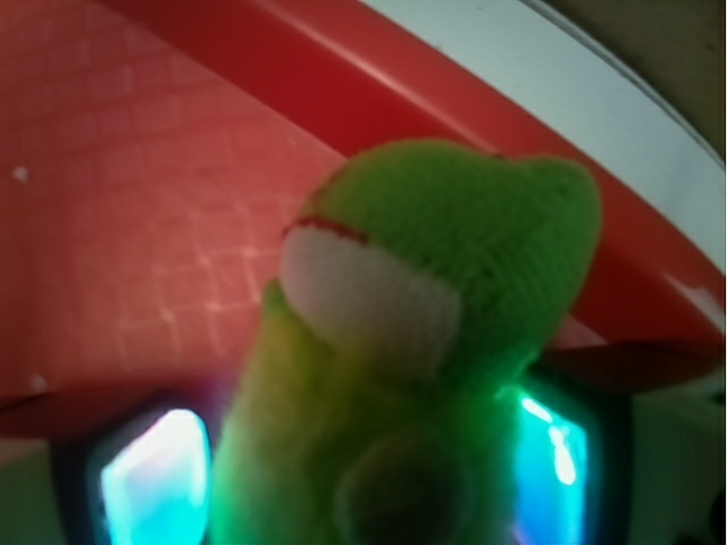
Operator: Which is nearer in depth, point 548,83 or the green animal near 420,341?
Robot: Pretty sure it's the green animal near 420,341.
Operator: Estimate the distance that separates point 233,371 and the green animal near 420,341. Answer in centimetres.
Robot: My estimate is 3.5 cm.
Operator: Estimate how far from the lens point 233,371 is. Answer in centimetres.
Robot: 6.7 cm or so.
Operator: distance from camera to point 143,59 in centimetres?
Robot: The camera is 6.9 cm from point 143,59.
Operator: please estimate depth for point 132,63
Answer in centimetres.
Robot: Depth: 6.9 cm.
